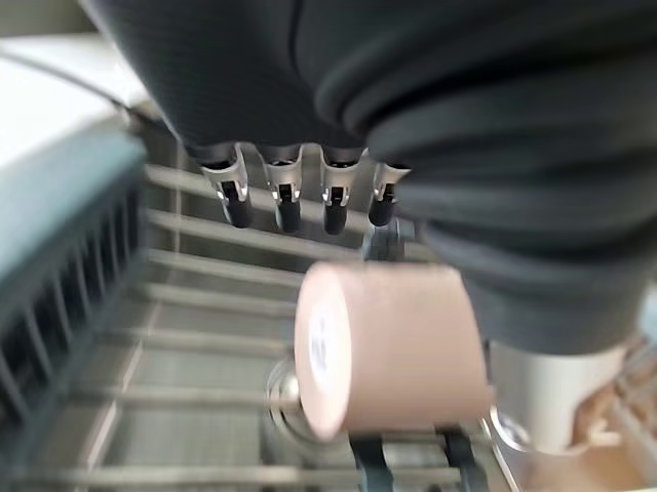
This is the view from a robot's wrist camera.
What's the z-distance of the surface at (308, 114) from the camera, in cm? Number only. 8.6
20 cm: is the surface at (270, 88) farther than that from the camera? No
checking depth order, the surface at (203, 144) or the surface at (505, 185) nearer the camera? surface at (505, 185)
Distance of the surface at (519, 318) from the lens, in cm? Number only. 8.3
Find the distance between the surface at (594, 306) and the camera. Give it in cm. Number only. 7.3
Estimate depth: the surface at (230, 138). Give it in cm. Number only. 9.6
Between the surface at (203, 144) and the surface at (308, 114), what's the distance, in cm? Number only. 3.4
